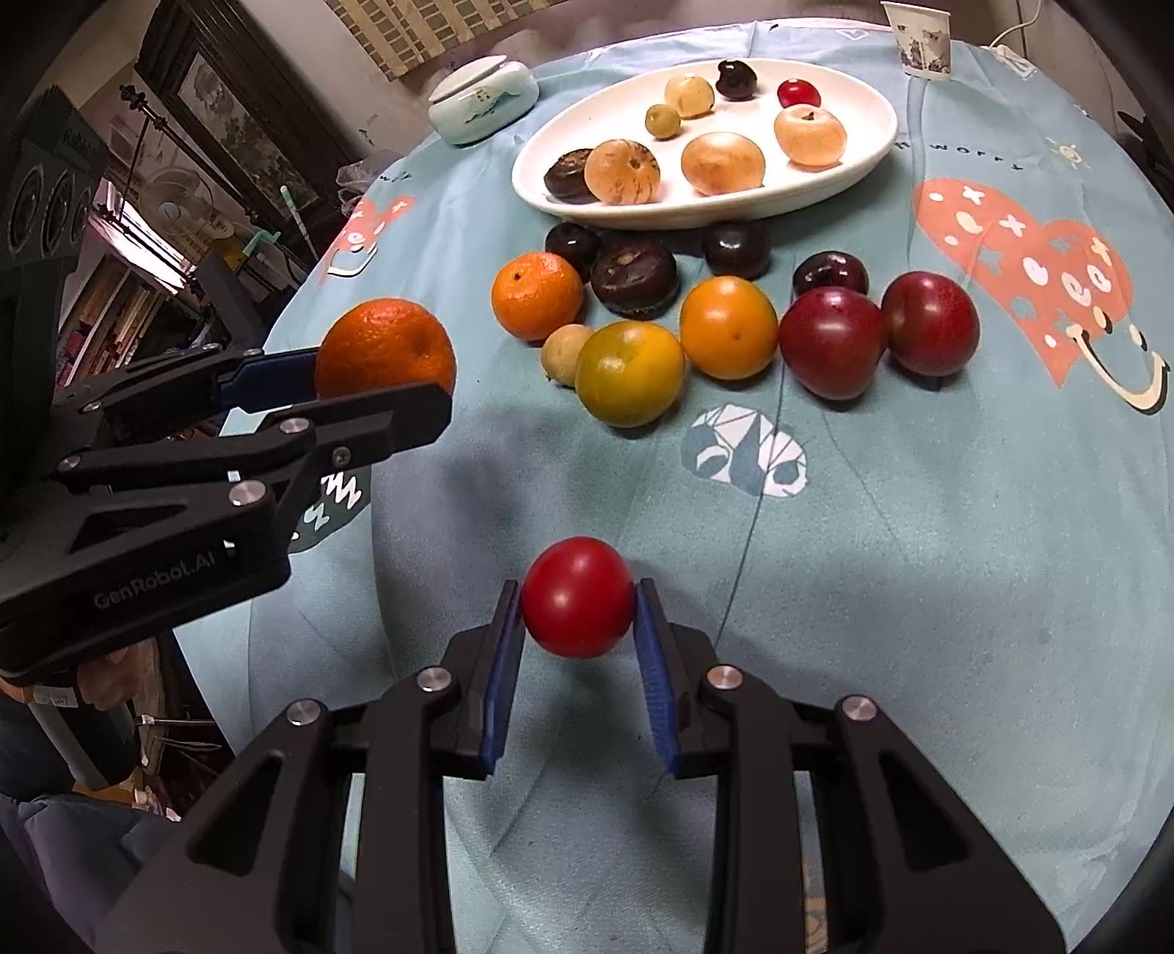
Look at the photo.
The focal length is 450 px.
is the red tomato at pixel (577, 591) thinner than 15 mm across nope
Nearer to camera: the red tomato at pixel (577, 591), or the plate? the red tomato
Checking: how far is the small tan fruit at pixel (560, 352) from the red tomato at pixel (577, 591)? around 108 mm
